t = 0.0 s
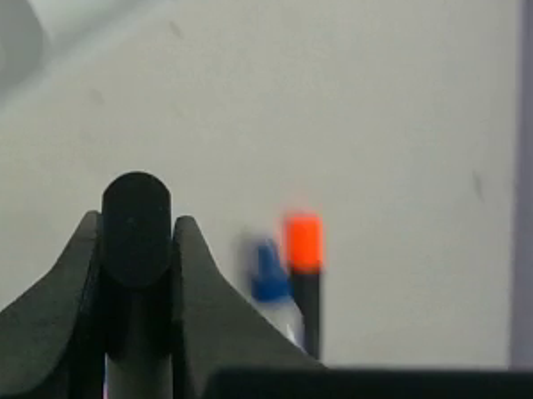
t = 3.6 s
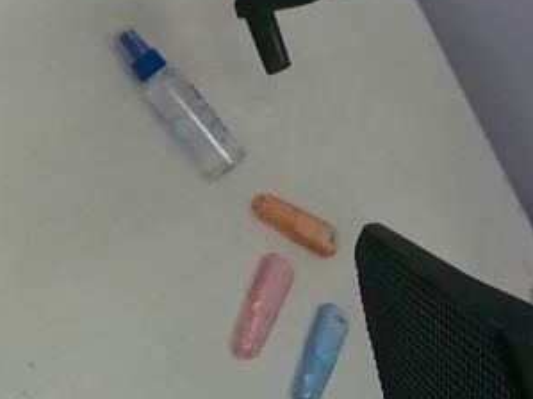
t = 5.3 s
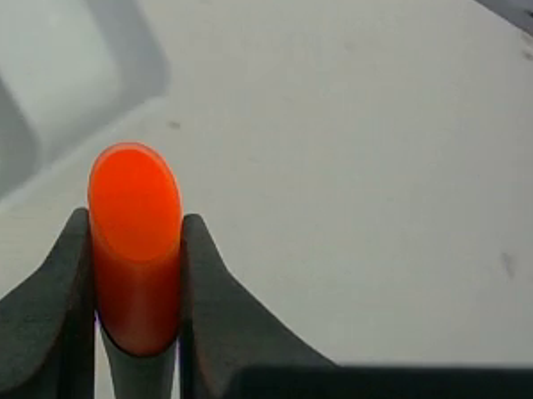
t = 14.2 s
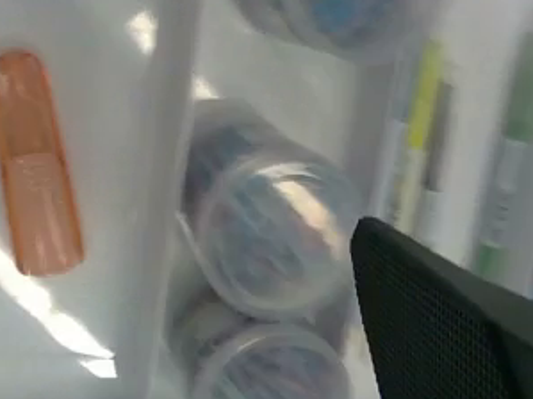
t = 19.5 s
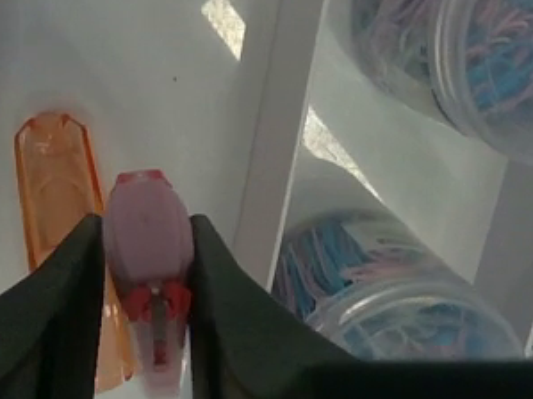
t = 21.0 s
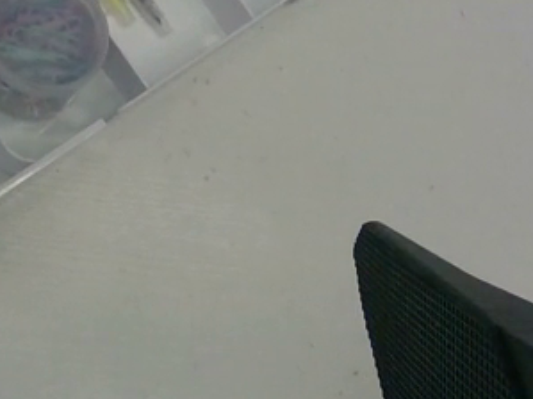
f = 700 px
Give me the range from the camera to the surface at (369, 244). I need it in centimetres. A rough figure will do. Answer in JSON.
{"answer_cm": 15}

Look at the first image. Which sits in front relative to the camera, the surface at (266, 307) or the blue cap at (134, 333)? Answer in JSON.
{"answer": "blue cap at (134, 333)"}

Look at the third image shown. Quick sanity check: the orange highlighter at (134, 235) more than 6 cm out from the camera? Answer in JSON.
{"answer": true}

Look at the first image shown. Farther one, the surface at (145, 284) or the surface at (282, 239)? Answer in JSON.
{"answer": "surface at (282, 239)"}

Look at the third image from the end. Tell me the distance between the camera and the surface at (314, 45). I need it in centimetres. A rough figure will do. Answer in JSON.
{"answer_cm": 23}

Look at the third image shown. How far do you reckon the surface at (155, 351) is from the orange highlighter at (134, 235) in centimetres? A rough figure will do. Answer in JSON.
{"answer_cm": 3}

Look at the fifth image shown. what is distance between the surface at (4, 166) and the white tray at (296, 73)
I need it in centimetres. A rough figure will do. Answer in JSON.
{"answer_cm": 9}

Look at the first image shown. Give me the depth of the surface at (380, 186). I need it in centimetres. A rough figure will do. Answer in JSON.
{"answer_cm": 57}

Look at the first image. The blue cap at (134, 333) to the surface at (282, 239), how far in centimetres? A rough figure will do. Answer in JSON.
{"answer_cm": 36}

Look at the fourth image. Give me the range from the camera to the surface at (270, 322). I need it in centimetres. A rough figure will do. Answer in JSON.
{"answer_cm": 25}

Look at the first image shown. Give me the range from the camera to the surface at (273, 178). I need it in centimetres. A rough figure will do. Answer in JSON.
{"answer_cm": 47}

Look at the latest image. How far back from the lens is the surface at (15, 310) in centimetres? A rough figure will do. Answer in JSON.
{"answer_cm": 34}

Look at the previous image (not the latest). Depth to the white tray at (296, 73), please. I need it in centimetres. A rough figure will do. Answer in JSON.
{"answer_cm": 18}

